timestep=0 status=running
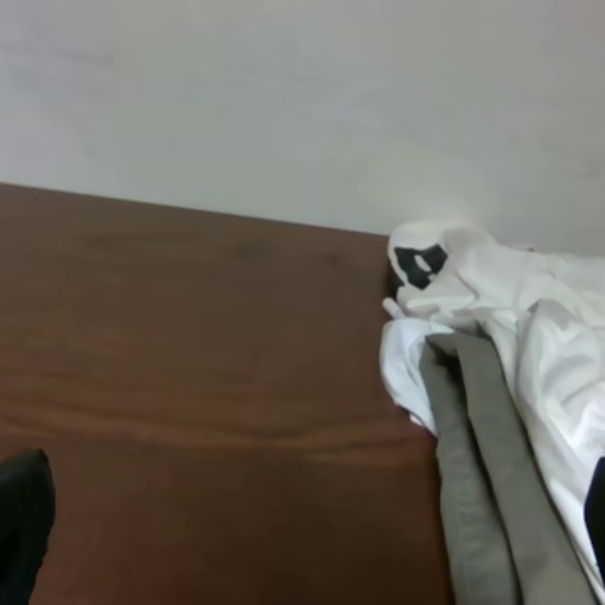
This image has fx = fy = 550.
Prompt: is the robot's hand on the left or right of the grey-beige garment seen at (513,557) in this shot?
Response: left

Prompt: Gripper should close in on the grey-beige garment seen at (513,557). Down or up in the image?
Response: down

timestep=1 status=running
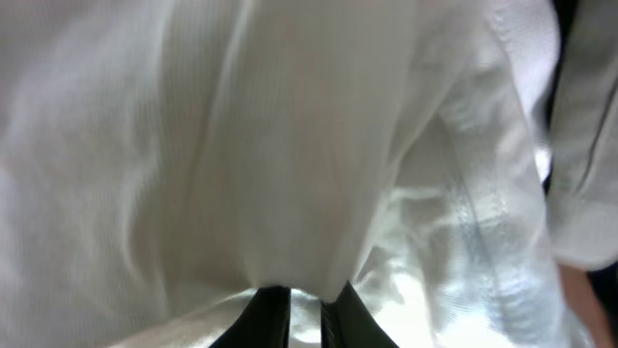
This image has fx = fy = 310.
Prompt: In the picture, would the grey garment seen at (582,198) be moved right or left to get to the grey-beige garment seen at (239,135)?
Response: left

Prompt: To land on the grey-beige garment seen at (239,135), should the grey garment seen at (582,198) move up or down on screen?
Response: up

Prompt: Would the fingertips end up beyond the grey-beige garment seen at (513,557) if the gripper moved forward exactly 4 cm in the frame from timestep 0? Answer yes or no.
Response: No

